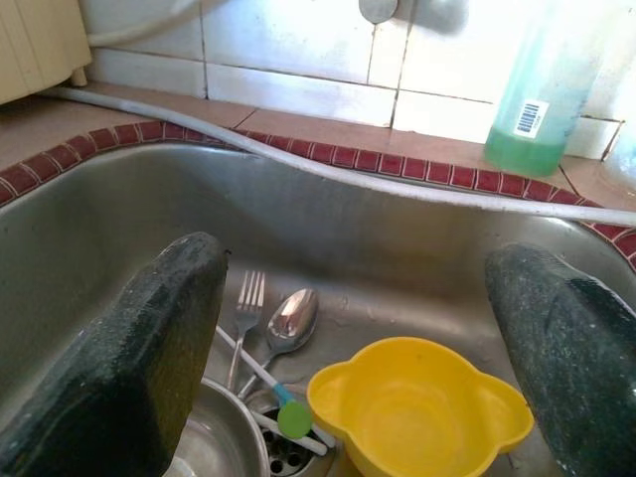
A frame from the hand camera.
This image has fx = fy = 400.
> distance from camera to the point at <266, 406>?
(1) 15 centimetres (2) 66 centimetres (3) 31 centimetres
3
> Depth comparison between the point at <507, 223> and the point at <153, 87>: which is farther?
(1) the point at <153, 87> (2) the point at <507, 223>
1
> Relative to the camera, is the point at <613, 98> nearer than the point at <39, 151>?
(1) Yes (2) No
2
